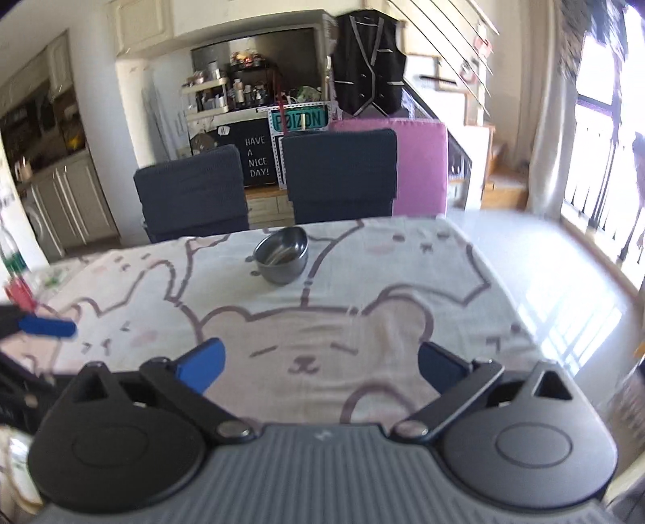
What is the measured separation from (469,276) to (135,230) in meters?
2.548

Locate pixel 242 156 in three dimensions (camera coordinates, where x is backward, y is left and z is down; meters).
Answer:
(-2.014, 0.581, -0.852)

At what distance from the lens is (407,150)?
5.680ft

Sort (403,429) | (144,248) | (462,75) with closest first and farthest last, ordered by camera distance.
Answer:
1. (403,429)
2. (144,248)
3. (462,75)

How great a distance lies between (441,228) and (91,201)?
8.967 feet

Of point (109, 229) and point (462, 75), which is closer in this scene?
point (462, 75)

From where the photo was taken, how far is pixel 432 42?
1.461 metres

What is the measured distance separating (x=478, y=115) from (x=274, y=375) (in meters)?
2.300

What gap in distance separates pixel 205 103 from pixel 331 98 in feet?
2.963

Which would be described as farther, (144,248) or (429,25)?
(429,25)

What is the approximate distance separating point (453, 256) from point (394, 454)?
0.508 m

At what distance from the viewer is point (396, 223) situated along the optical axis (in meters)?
0.604

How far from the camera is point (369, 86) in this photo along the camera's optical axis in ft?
5.281

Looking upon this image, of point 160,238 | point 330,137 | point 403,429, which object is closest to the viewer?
point 403,429

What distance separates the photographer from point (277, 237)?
1.727ft

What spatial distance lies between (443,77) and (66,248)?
144.08 inches

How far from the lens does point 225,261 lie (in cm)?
54.7

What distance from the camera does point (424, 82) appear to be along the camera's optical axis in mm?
1635

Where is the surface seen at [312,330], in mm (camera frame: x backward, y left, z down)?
(-403, 14, 77)

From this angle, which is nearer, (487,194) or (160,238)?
(160,238)

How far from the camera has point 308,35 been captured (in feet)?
5.827

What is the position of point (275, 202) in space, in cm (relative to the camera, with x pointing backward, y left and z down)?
(-218.0, 35.3, -52.7)

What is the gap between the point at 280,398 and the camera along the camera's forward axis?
0.323 meters
